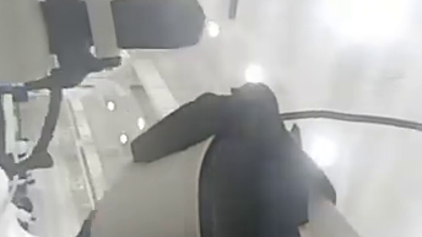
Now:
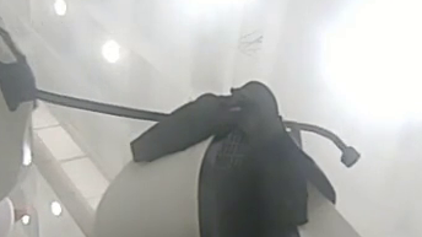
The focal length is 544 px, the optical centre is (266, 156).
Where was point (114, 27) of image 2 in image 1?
[260, 52]
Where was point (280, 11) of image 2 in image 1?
out of view
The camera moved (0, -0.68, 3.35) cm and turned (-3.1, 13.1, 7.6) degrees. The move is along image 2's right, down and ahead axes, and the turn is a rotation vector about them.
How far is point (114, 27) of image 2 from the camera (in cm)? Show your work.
In image 1: (260, 52)
Lens distortion: small
With the camera's turn undone = (260, 52) rotated by (3.1, -13.1, -7.6) degrees = (116, 27)
Disparity in x = 116 - 114 = 2 px, too small to triangulate
Estimated depth ~ 592.1 cm
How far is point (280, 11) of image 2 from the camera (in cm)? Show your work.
In image 1: out of view, so can't triangulate
Estimated depth ~ 473.5 cm
